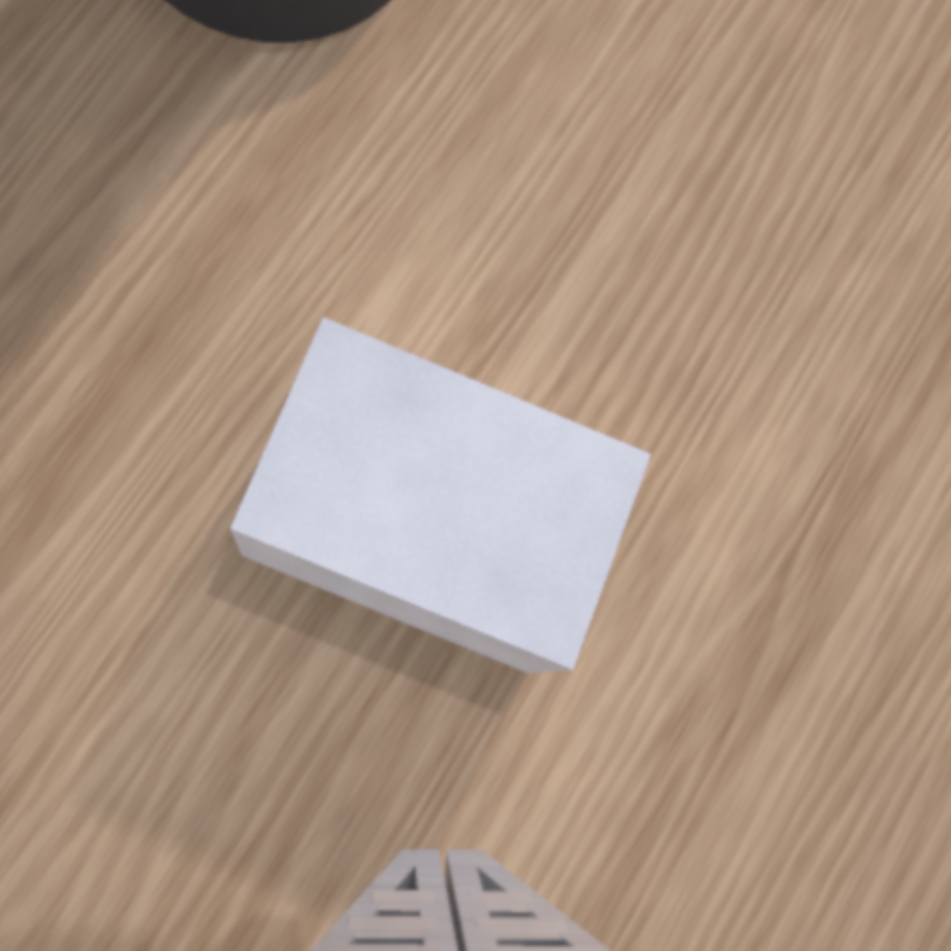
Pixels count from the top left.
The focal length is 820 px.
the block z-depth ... 7 inches
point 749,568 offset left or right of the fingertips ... Right 4 inches
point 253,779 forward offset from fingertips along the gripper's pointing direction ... 3 inches
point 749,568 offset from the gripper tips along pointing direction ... 5 inches
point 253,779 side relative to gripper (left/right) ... Left
